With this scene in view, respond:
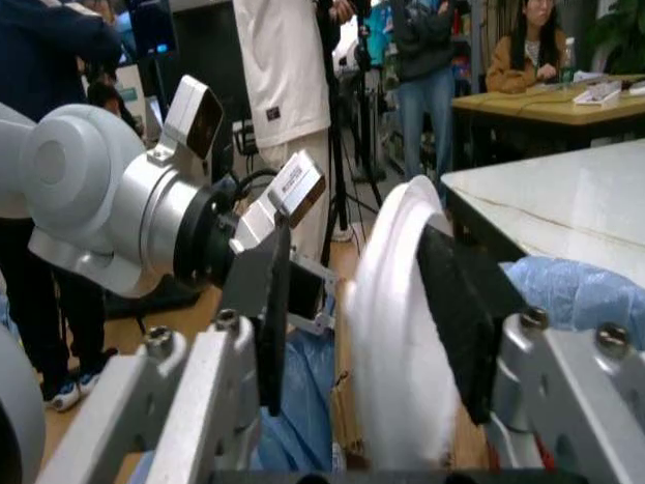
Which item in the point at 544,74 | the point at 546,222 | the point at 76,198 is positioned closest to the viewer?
the point at 76,198

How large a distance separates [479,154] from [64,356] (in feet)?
8.37

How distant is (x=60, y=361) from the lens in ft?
5.02

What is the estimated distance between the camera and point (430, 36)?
86.74 inches

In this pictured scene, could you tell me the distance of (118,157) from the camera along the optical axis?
266mm

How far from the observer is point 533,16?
190.0 centimetres

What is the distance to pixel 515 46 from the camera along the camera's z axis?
6.561 ft

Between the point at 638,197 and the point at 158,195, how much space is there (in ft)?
2.01

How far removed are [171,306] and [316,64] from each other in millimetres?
1524

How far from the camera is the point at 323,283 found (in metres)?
0.27

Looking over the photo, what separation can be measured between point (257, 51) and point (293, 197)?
3.010ft

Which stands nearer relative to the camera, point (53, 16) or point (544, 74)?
point (53, 16)

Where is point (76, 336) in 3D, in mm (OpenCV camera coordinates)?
(-1122, 322, 1501)

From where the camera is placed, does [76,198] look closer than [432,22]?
Yes

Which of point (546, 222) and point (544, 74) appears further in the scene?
point (544, 74)

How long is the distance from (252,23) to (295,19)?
0.13m

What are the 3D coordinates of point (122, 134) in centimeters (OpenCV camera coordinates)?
(-16.7, -6.8, 27.8)

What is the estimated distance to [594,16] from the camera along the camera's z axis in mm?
2423

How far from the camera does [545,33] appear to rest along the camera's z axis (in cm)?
192.8

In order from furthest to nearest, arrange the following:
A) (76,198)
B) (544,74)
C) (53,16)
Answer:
(544,74) → (53,16) → (76,198)

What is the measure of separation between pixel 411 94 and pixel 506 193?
2.00m

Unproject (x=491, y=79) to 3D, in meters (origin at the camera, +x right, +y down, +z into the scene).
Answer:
(1.054, -0.761, 2.096)

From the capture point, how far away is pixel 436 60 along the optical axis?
7.400 ft
